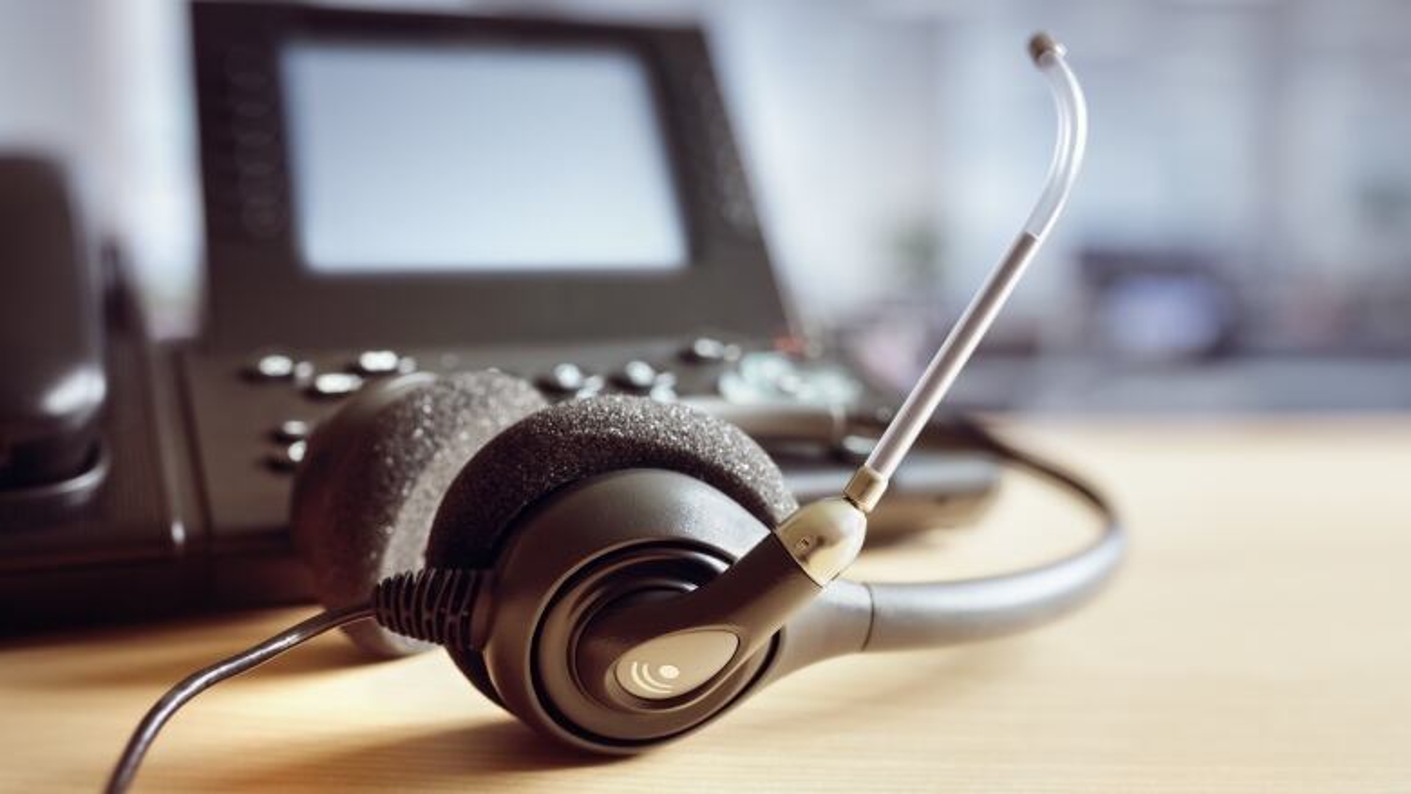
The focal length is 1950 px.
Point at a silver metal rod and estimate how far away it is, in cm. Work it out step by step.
Pixel: (990, 288)
Endpoints: (867, 509), (1080, 89)
Size in pixels = √((1080 − 867)² + (509 − 89)²) = 471 px
Actual size ≈ 7.4 cm
Distance from the camera = focal length × actual size ÷ size in pixels = 1950 × 7.4 ÷ 471 = 30.6 cm
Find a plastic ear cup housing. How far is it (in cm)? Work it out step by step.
Pixel: (579, 462)
Endpoints: (438, 567), (746, 436)
Size in pixels = √((746 − 438)² + (567 − 436)²) = 335 px
Actual size ≈ 5.4 cm
Distance from the camera = focal length × actual size ÷ size in pixels = 1950 × 5.4 ÷ 335 = 31.4 cm
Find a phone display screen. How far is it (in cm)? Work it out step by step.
Pixel: (478, 158)
Endpoints: (286, 140), (673, 179)
Size in pixels = √((673 − 286)² + (179 − 140)²) = 389 px
Actual size ≈ 10.5 cm
Distance from the camera = focal length × actual size ÷ size in pixels = 1950 × 10.5 ÷ 389 = 52.6 cm
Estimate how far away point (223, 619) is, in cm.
40.0
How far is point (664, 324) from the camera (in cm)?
52.2
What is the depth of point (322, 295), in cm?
48.8
